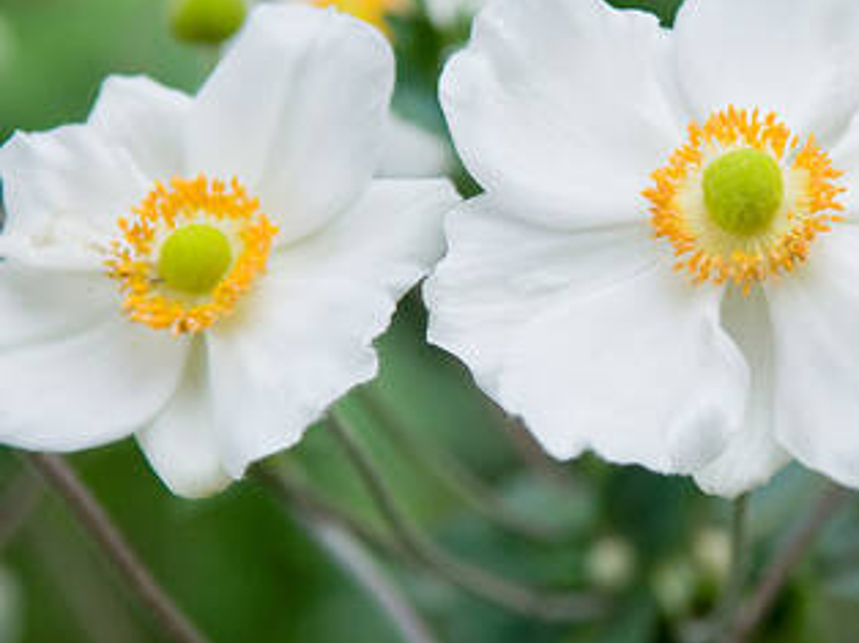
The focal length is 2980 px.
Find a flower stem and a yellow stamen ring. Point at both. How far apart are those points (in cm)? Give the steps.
Flower stem: pixel (187, 630), depth ≈ 35.4 cm
Yellow stamen ring: pixel (742, 198), depth ≈ 33.0 cm
Offset in the image plane ≈ 8.2 cm
Depth offset = 35.4 - 33.0 = 2.4 cm
Distance = sqrt(offset in the image plane^2 + depth offset^2) = sqrt(8.2^2 + 2.4^2) = 8.5 cm
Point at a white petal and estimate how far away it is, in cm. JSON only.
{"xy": [589, 340], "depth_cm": 32.8}
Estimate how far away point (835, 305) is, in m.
0.328
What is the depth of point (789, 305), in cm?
33.2
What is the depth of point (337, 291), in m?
0.331
